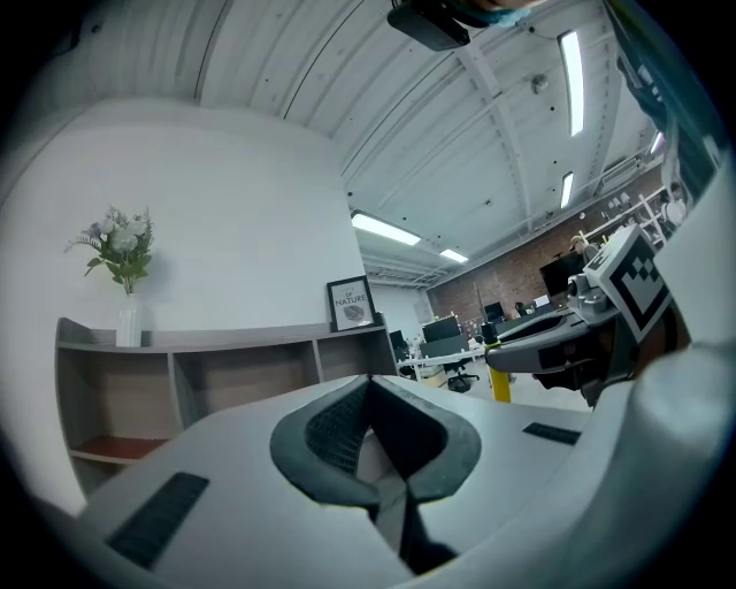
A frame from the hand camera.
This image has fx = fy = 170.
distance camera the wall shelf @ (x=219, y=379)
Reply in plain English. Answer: 38.8 cm, roughly.
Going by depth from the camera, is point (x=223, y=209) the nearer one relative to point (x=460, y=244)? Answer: Yes.
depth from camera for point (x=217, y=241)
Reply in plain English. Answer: Roughly 53.2 cm.
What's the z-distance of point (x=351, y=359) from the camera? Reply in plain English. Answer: Around 66.8 cm.
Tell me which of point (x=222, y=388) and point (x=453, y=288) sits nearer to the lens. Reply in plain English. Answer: Point (x=222, y=388) is closer.
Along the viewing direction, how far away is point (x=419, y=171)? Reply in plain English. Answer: Estimated at 185.9 cm.
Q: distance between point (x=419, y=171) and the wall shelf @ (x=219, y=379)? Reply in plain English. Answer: It's about 250.1 cm.
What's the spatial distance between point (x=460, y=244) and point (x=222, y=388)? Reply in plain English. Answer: approx 454.4 cm
